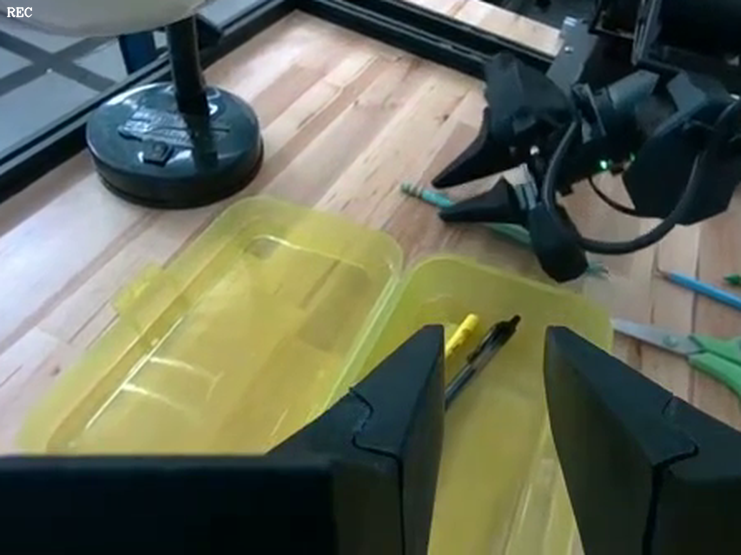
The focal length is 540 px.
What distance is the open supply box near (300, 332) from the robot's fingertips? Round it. About 27 cm
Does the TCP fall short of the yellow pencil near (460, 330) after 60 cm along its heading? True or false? False
